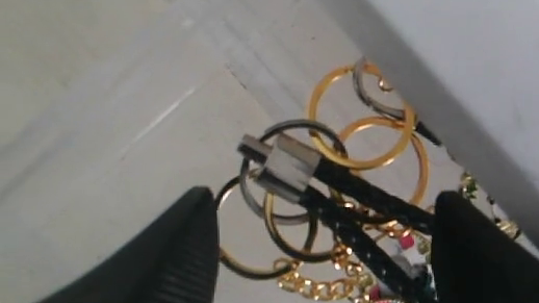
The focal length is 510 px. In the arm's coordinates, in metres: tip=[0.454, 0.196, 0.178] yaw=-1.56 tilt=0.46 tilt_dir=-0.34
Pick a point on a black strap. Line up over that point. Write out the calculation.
Black strap: at (359, 194)
Going straight down, the gripper lands at: (321, 217)
Error right in the image ≈ 0.010 m
Error up in the image ≈ 0.006 m
Image right, in the arm's axes = (cos(yaw), sin(yaw)) = (cos(-1.56), sin(-1.56)) = (0.011, -1.000)
Image up, in the arm's axes = (-sin(yaw), cos(yaw)) = (1.000, 0.011)
Move = error right · image right + error up · image up = 0.010 · (0.011, -1.000) + 0.006 · (1.000, 0.011) = (0.006, -0.010) m
Goal = tip + move = (0.454, 0.196) + (0.006, -0.010) = (0.460, 0.186) m
Distance to move = √(0.006² + (-0.010)²) = 0.012 m
Already lined up (within 0.02 m)? 0.012 < 0.02, so yes
